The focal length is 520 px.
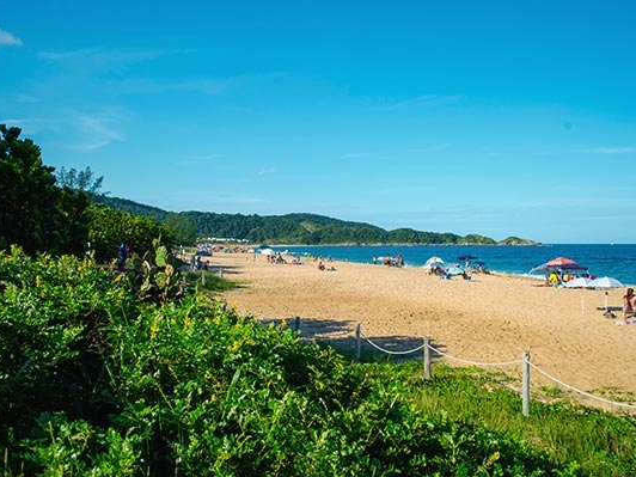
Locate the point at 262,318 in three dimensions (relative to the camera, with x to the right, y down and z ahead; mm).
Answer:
(-1961, 2836, 18577)

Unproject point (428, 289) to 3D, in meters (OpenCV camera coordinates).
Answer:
(7.21, 3.36, 34.07)

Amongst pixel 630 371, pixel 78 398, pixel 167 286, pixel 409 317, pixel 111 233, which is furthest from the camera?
pixel 111 233

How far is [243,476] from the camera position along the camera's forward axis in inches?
89.4

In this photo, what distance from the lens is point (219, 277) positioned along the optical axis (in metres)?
35.9

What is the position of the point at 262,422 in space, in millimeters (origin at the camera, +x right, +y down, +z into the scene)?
(-246, 817, 2331)

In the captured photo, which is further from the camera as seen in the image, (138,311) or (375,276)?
(375,276)

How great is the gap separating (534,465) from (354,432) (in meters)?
1.07

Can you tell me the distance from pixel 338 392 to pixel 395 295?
27.1m

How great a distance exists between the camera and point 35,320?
2935 mm

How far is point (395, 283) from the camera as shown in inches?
1520

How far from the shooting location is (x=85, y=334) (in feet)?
10.8

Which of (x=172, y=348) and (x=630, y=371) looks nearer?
(x=172, y=348)

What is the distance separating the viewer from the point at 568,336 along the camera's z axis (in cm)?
1746

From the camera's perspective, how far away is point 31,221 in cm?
897

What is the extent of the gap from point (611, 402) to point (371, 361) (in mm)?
4851

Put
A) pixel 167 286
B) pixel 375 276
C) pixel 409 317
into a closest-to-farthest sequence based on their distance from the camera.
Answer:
1. pixel 167 286
2. pixel 409 317
3. pixel 375 276

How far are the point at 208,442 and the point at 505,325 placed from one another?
18.9 metres

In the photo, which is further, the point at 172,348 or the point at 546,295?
the point at 546,295

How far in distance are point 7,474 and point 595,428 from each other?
8021 millimetres

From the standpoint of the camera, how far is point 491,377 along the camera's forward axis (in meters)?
11.5

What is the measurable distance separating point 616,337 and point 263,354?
711 inches

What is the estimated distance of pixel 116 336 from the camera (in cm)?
303
